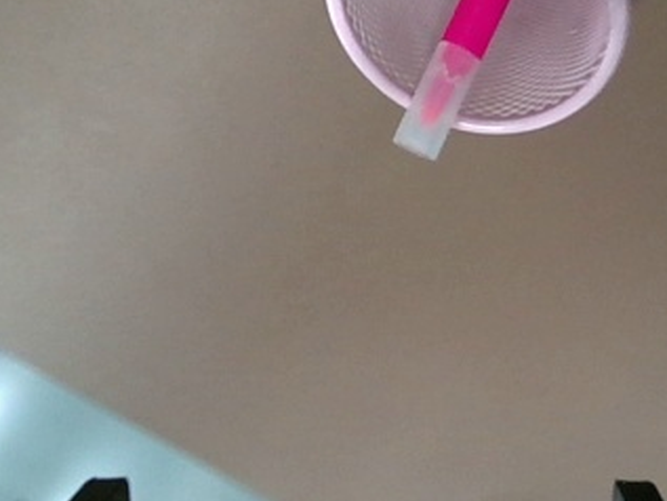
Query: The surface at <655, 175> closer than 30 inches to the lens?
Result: Yes.
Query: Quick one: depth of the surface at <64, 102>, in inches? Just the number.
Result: 18.8
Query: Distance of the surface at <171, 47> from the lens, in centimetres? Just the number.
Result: 41.0
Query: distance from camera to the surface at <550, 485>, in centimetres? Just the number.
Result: 63.4
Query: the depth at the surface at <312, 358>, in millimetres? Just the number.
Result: 612
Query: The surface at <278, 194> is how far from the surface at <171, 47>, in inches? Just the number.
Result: 4.1
